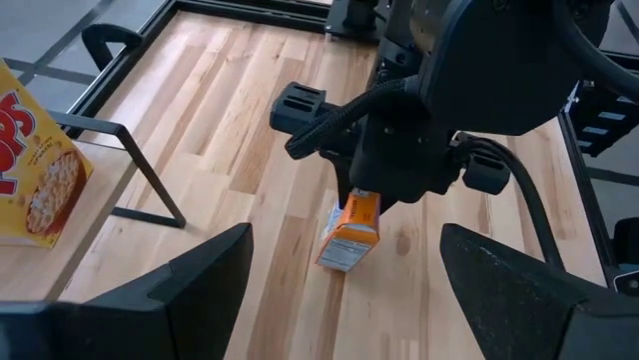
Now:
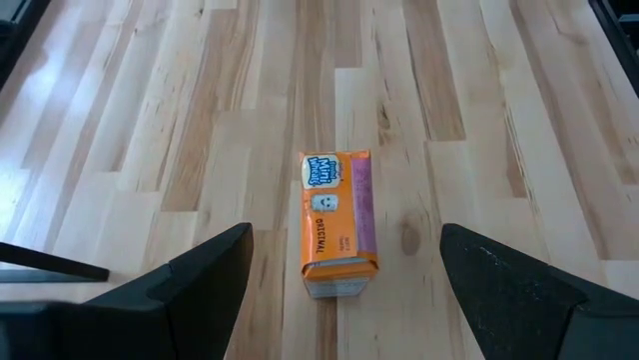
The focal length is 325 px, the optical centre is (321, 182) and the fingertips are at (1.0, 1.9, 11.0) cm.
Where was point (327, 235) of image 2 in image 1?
[357, 210]
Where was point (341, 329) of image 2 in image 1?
[345, 293]
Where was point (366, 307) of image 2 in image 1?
[364, 284]
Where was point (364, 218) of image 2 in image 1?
[380, 207]
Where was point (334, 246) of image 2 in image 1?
[360, 217]
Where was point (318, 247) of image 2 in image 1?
[350, 215]
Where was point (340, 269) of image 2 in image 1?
[359, 232]
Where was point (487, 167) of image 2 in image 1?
[465, 208]
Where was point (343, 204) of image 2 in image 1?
[371, 195]
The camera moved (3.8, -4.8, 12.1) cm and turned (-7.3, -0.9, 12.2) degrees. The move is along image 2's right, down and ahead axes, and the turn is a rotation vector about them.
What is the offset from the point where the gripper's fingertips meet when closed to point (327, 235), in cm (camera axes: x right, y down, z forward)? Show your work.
In image 1: (357, 210)
Lens distortion: small
Without the rotation = (357, 210) rotated by (7.3, 0.9, -12.2) degrees = (363, 160)
Parallax in y = 160 - 235 = -75 px
Pixels from centre = 160 - 182 = -22 px
Depth = (focal length × move down - pixels from centre × move ahead) / parallax = (325 × (-4.8) - (-22) × 12.1) / (-75) = (-1560 - (-266.2)) / (-75) = -1293.8 / (-75) = 17.3 cm
Right of the camera = (x - centre x) × depth / focal length = (327 - 321) × 17.3 / 325 = 0.3 cm
Down from the camera = (y - centre y) × depth / focal length = (235 - 182) × 17.3 / 325 = 2.8 cm
From the fingertips = (right, down, depth) - fingertips = (0.3, 2.8, 17.3) - (1.0, 1.9, 11.0) = (-0.7, 0.9, 6.3) cm
Is that point where the fingertips would close? no
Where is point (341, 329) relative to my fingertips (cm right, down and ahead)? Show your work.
In image 1: (345, 293)
Lens distortion: small
Without the rotation = (345, 293) rotated by (7.3, 0.9, -12.2) degrees = (367, 241)
Parallax in y = 241 - 329 = -88 px
Pixels from centre = 241 - 182 = 59 px
Depth = (focal length × move down - pixels from centre × move ahead) / parallax = (325 × (-4.8) - 59 × 12.1) / (-88) = (-1560 - 713.9) / (-88) = -2273.9 / (-88) = 25.8 cm
Right of the camera = (x - centre x) × depth / focal length = (341 - 321) × 25.8 / 325 = 1.6 cm
Down from the camera = (y - centre y) × depth / focal length = (329 - 182) × 25.8 / 325 = 11.7 cm
From the fingertips = (right, down, depth) - fingertips = (1.6, 11.7, 25.8) - (1.0, 1.9, 11.0) = (0.6, 9.8, 14.8) cm
Is that point where the fingertips would close? no
